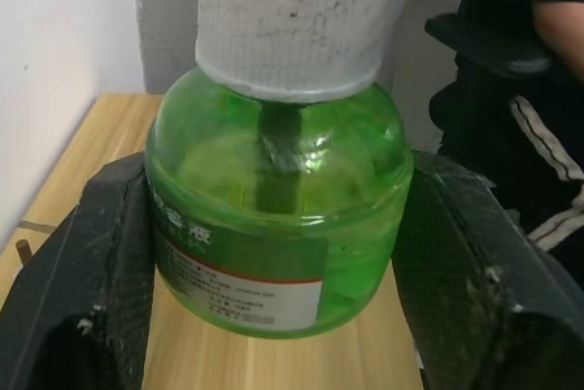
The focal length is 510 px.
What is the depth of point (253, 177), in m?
0.07
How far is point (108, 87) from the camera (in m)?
0.62
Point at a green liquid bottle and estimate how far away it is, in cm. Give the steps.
Location: (240, 202)
Edge pixels: (153, 196), (400, 218)
Apparent size = √((400 - 153)² + (218 - 196)²) = 248 px
Actual size ≈ 3.6 cm
Distance = focal length × actual size / apparent size = 510 × 3.6 / 248 = 7.4 cm
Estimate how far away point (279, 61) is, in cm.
6.1
